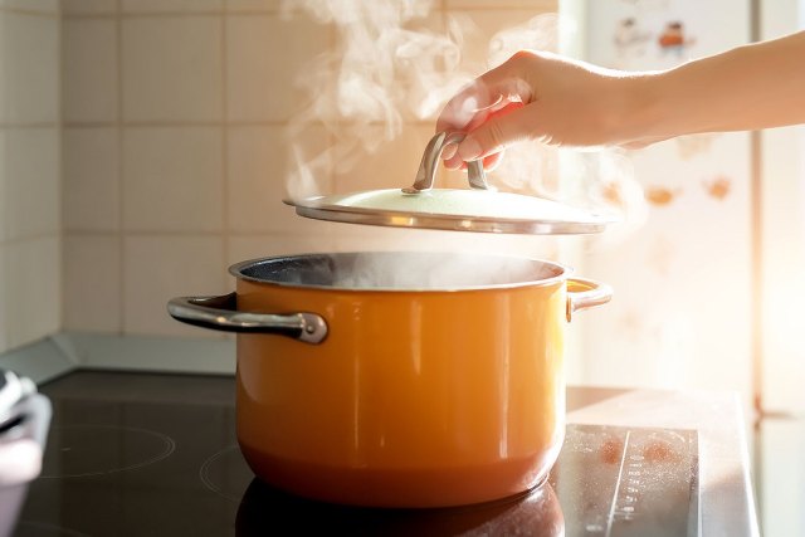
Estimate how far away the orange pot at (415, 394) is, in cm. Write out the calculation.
Opposite edges: (168, 303), (610, 300)
Real size: about 31.4 cm
Size in the image = sqrt((610 - 168)^2 + (303 - 300)^2) = 442 px
Focal length: about 1070 px
Distance = focal length * real size / size in the image = 1070 * 31.4 / 442 = 76.0 cm
